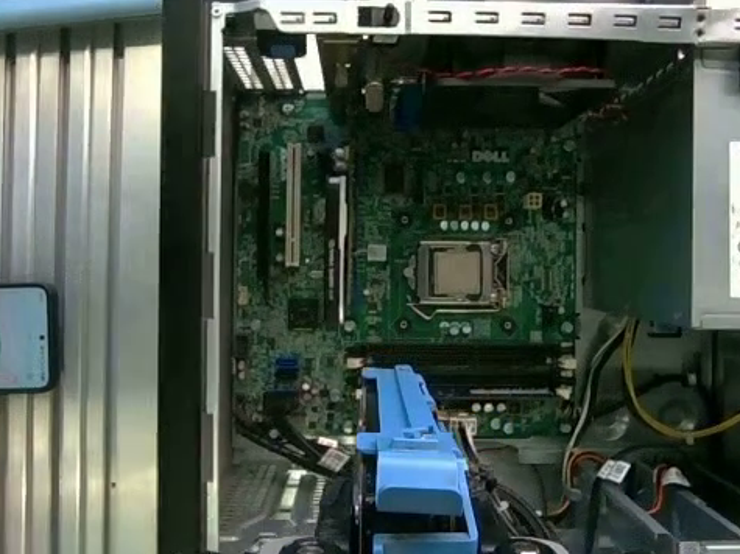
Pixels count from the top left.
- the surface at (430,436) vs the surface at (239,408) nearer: the surface at (430,436)
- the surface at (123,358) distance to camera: 454 mm
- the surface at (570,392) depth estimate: 445 mm
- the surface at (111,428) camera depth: 455 mm
